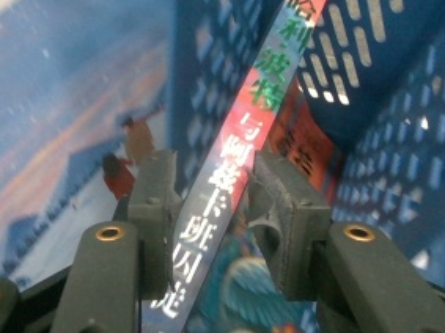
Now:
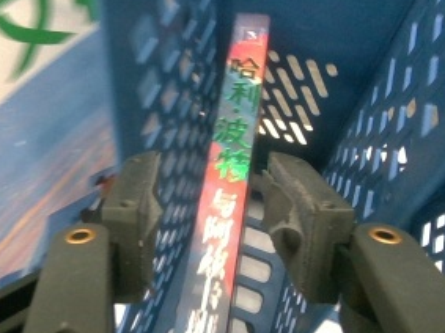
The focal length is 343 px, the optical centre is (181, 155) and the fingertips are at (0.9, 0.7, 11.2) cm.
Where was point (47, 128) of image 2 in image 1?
[77, 40]
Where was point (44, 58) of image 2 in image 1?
out of view
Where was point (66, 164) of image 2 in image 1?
[94, 92]
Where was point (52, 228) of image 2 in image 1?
[73, 171]
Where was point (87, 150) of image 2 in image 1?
[117, 80]
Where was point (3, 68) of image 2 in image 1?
out of view
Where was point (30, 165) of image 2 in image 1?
[55, 85]
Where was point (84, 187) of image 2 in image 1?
[110, 127]
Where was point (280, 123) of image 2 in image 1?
[322, 77]
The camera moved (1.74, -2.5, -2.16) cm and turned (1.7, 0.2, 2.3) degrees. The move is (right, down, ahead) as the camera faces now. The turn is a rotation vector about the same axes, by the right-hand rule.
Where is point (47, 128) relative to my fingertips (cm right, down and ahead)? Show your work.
Match in image 1: (77, 40)
Lens distortion: small
With the camera's turn undone = (77, 40) rotated by (-1.7, -0.2, -2.3) degrees = (72, 55)
Shift in y = 55 - 128 = -73 px
Pixels from centre = 55 - 155 = -100 px
Depth = (focal length · move down - pixels from centre · move ahead) / shift = (343 · (-2.5) - (-100) · (-2.16)) / (-73) = (-857.5 - 216) / (-73) = -1073.5 / (-73) = 14.7 cm
Right of the camera = (x - centre x) · depth / focal length = (47 - 181) · 14.7 / 343 = -5.7 cm
Down from the camera = (y - centre y) · depth / focal length = (128 - 155) · 14.7 / 343 = -1.2 cm
From the fingertips = (right, down, depth) - fingertips = (-5.7, -1.2, 14.7) - (0.9, 0.7, 11.2) = (-6.6, -1.9, 3.5) cm
Between the fingers? no
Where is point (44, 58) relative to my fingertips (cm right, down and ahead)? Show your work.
Match in image 1: out of view, so can't triangulate
Depth by eye ≈ 13.1 cm
Right of the camera = (x - centre x) · depth / focal length = (44 - 181) · 13.1 / 343 = -5.2 cm
Down from the camera = (y - centre y) · depth / focal length = (58 - 155) · 13.1 / 343 = -3.7 cm
From the fingertips = (right, down, depth) - fingertips = (-5.2, -3.7, 13.1) - (0.9, 0.7, 11.2) = (-6.1, -4.4, 1.9) cm
Between the fingers? no
